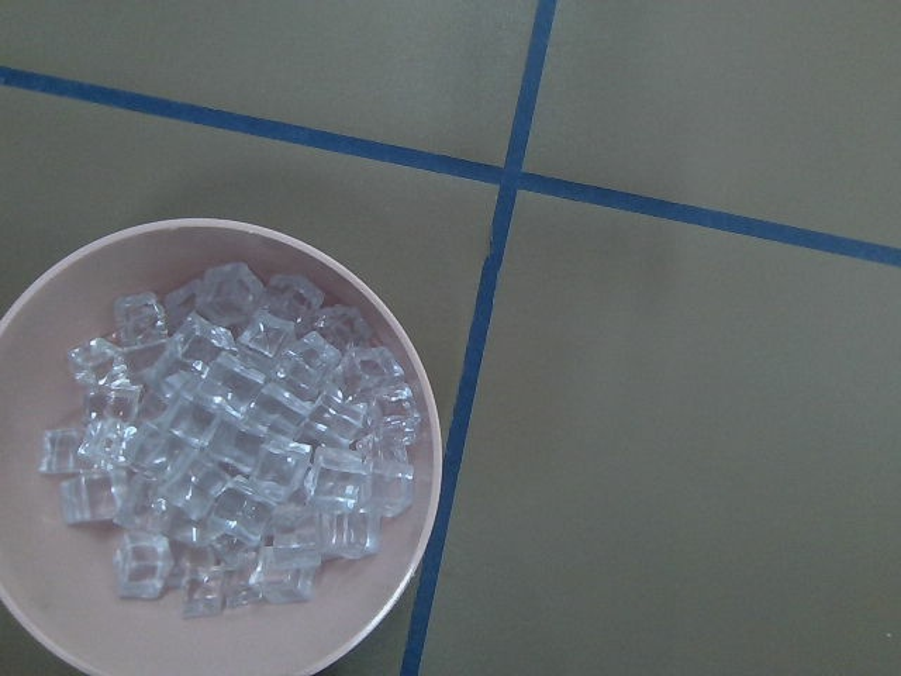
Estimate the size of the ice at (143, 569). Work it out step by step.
True size ≈ 3.1 cm
Endpoints: (143, 533), (143, 597)
Size in the image = 597 − 533 = 64 px
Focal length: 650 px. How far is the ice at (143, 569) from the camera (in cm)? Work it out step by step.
Depth = focal length × true size / size in the image = 650 × 3.1 / 64 = 31.5 cm
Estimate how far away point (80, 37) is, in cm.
36.4
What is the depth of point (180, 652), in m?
0.302
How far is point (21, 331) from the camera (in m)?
0.279
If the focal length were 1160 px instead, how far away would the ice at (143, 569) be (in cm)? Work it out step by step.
Depth = focal length × true size / size in the image = 1160 × 3.1 / 64 = 56.2 cm
